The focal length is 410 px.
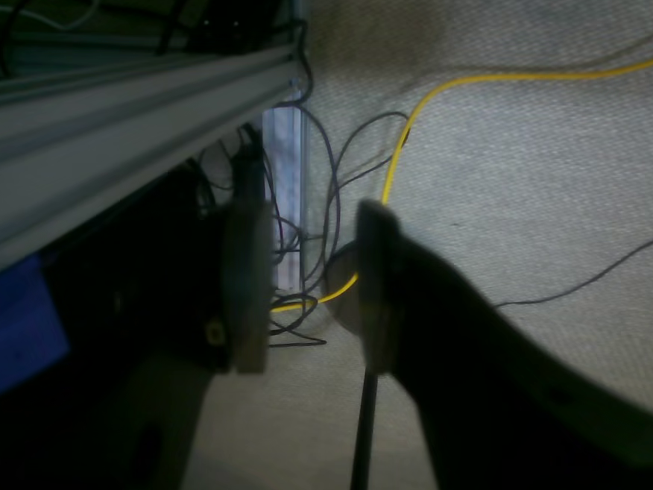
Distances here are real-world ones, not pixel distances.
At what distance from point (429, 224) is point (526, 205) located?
0.436ft

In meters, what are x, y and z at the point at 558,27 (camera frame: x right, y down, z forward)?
(0.268, -0.250, 0.482)

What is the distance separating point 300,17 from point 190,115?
1.051 ft

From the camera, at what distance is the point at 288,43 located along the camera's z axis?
0.44 m

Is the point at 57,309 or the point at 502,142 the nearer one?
the point at 57,309

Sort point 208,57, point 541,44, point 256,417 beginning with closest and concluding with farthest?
point 208,57, point 541,44, point 256,417

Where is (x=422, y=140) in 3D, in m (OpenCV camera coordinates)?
(0.130, -0.142, 0.565)

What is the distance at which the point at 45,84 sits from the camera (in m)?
0.17

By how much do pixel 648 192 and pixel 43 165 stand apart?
663 mm

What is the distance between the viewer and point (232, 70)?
1.064 ft

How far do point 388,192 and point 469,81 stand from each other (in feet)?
0.58

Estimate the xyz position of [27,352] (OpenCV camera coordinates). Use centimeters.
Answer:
(-11.0, 4.0, 14.6)

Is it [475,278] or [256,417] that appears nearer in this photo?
[475,278]

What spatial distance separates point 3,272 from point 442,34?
0.51m

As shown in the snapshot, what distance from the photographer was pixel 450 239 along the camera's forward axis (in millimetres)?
625

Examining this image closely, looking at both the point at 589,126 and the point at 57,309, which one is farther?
the point at 589,126

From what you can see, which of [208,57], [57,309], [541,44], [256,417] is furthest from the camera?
[256,417]

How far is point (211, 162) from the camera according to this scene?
610mm

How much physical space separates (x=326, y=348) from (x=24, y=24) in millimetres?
681

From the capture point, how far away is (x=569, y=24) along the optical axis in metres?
0.48

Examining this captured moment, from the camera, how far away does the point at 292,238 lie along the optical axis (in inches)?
24.96

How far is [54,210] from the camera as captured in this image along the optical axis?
17.2 centimetres

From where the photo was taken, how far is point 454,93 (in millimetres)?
531
